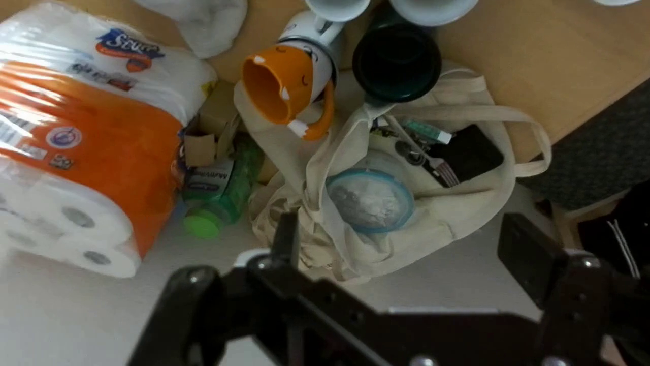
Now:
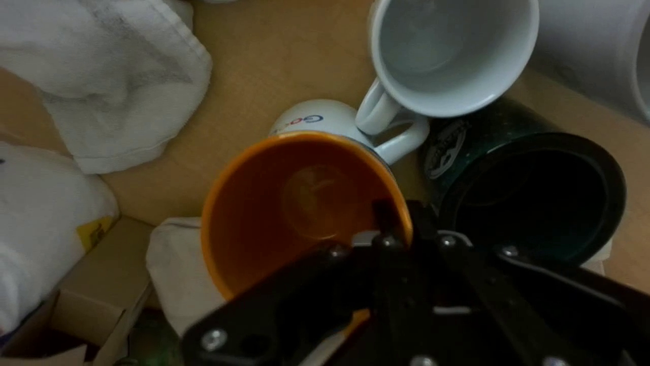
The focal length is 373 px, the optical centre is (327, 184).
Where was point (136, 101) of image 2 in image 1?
[215, 19]
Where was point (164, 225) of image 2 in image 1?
[238, 83]
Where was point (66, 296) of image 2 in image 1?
[202, 116]
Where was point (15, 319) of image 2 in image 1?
[186, 122]
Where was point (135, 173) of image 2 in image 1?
[222, 56]
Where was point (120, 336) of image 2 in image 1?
[227, 137]
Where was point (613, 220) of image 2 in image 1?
[435, 64]
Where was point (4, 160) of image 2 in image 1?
[164, 55]
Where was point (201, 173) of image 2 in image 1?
[253, 54]
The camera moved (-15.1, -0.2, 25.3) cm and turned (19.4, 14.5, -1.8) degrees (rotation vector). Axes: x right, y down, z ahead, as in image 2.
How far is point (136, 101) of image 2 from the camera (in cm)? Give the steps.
Match in image 1: (215, 19)
Lens distortion: small
With the camera's turn undone = (215, 19) rotated by (-19.4, -14.5, 1.8) degrees = (120, 141)
Parallax in y = 141 − 101 = 40 px
Pixels from centre = 141 − 184 = -43 px
Depth = (focal length × move down − pixels from centre × move ahead) ÷ parallax = (373 × (-0.2) − (-43) × 25.3) ÷ 40 = (-74.6 − (-1087.9)) ÷ 40 = 1013.3 ÷ 40 = 25.3 cm
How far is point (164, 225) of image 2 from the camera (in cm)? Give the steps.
Match in image 1: (238, 83)
Lens distortion: small
With the camera's turn undone = (238, 83) rotated by (-19.4, -14.5, 1.8) degrees = (136, 205)
Parallax in x = 136 − 164 = -28 px
Pixels from centre = 136 − 327 = -191 px
Depth = (focal length × move right − pixels from centre × move ahead) ÷ parallax = (373 × (-15.1) − (-191) × 25.3) ÷ (-28) = (-5632.3 − (-4832.3)) ÷ (-28) = -800 ÷ (-28) = 28.6 cm
